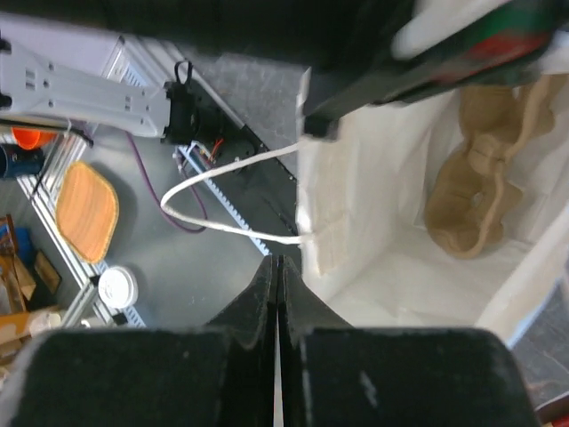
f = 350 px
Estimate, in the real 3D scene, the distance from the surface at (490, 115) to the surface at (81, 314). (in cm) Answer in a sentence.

The distance of the surface at (490, 115) from the surface at (81, 314) is about 86.2 centimetres.

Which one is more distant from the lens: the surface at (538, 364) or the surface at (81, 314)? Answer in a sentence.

Of the surface at (538, 364) and the surface at (81, 314), the camera is farther from the surface at (81, 314).

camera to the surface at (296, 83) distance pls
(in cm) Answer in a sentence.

The surface at (296, 83) is at a depth of 53.2 centimetres.

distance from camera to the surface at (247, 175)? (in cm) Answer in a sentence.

Seen from the camera, the surface at (247, 175) lies at a depth of 58.6 centimetres.

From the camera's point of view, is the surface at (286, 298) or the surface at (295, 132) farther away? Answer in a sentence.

Depth comparison of the surface at (295, 132) and the surface at (286, 298): the farther is the surface at (295, 132).

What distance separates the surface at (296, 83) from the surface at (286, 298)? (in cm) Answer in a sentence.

In the real scene, the surface at (296, 83) and the surface at (286, 298) are separated by 49.0 centimetres, point to point.

